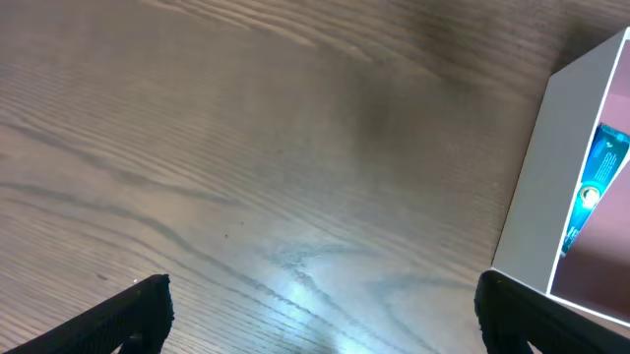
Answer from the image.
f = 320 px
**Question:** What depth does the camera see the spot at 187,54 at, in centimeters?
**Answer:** The camera is 35.1 centimeters from the spot at 187,54.

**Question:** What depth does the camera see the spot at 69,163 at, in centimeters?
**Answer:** The camera is 36.2 centimeters from the spot at 69,163.

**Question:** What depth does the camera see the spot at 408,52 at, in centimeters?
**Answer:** The camera is 32.0 centimeters from the spot at 408,52.

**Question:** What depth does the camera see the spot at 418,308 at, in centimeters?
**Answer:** The camera is 30.5 centimeters from the spot at 418,308.

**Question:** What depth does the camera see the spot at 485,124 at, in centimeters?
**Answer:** The camera is 30.7 centimeters from the spot at 485,124.

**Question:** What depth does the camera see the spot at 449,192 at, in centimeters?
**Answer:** The camera is 30.7 centimeters from the spot at 449,192.

